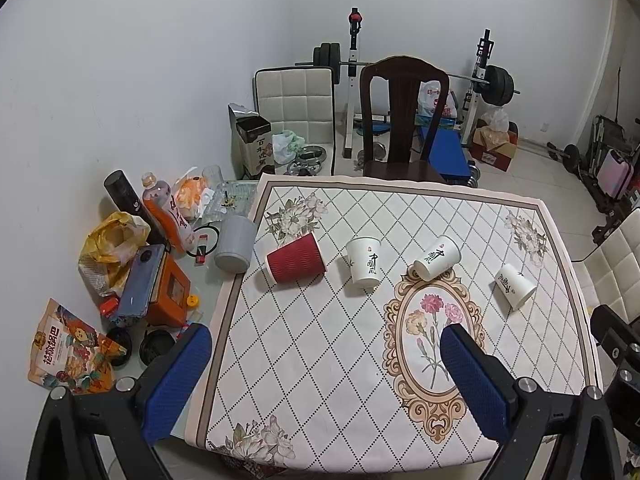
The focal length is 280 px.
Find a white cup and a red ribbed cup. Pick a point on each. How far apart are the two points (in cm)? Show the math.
White cup: at (364, 263), depth ≈ 53.4 cm
Red ribbed cup: at (296, 258), depth ≈ 53.2 cm
Difference across the image ≈ 13.1 cm
Depth difference = 53.4 - 53.2 = 0.2 cm
Total distance = √(difference across the image² + depth difference²) = √(13.1² + 0.2²) = 13.1 cm
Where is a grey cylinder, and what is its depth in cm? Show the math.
Position in the image: (234, 244)
Edges: (229, 272), (241, 216)
Apparent size = √((241 - 229)² + (272 - 216)²) = 57 px
Real size ≈ 12.5 cm
Depth = focal length · real size / apparent size = 280 · 12.5 / 57 = 61.4 cm
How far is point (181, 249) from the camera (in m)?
0.617
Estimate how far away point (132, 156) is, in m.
0.543
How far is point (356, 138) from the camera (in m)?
2.229
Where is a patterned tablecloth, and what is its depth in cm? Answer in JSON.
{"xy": [322, 367], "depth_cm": 46.7}
